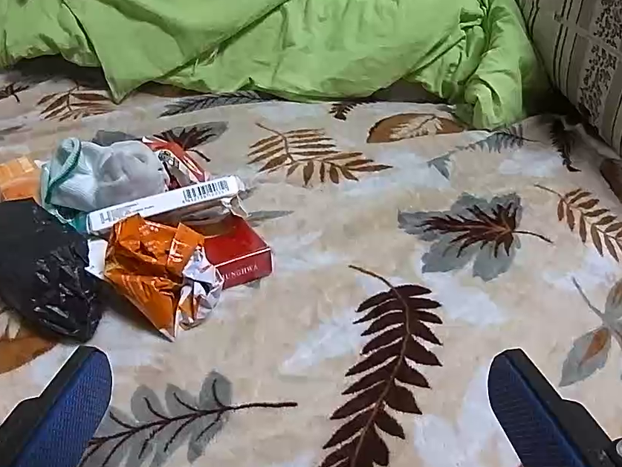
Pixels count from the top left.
Would the horizontal pixel coordinate of the centre be smaller than that of the orange wrapper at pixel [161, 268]?

No.

Is the orange wrapper neither left of the centre nor in the exact middle of the photo?

No.

